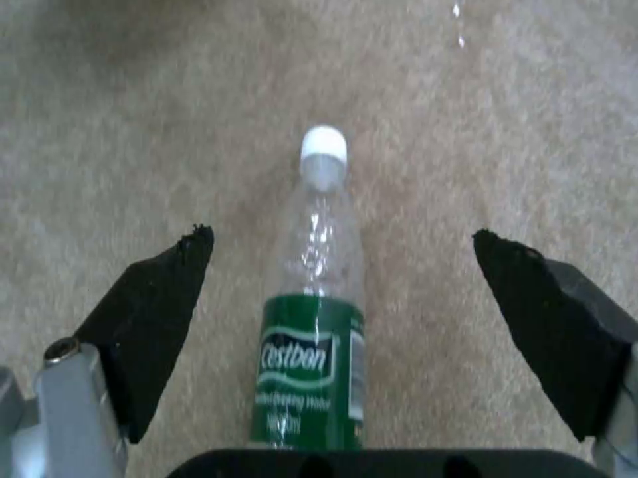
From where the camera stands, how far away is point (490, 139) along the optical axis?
0.947 feet

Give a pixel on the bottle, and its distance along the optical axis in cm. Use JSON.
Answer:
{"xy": [316, 318], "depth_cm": 16.3}

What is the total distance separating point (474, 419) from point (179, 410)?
0.635 feet

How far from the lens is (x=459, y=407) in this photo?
0.22 metres

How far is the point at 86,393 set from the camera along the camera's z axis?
0.06 meters

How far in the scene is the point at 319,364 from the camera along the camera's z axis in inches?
6.13

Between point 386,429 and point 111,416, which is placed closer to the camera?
point 111,416

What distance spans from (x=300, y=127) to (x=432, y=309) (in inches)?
5.92

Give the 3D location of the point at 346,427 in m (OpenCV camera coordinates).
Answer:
(0.013, 0.067, 0.155)

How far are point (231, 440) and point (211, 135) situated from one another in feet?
0.56

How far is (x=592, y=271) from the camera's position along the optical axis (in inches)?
10.29

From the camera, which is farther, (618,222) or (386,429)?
(618,222)

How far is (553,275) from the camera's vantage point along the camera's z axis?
0.09 meters

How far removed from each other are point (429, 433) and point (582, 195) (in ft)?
0.70

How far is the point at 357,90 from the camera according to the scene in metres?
0.29

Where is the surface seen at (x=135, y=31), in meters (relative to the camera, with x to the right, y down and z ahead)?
(-0.160, -0.138, 0.281)

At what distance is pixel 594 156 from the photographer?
296 millimetres

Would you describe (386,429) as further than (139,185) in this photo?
No
